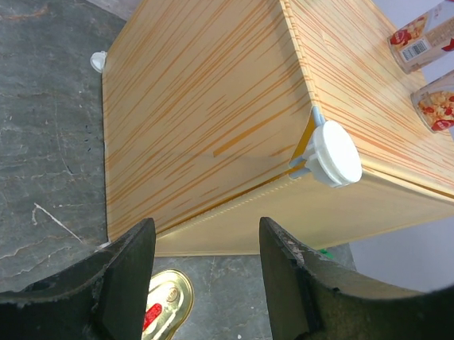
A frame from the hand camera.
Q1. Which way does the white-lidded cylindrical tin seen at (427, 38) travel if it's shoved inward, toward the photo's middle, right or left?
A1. left

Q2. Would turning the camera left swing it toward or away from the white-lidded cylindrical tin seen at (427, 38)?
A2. away from

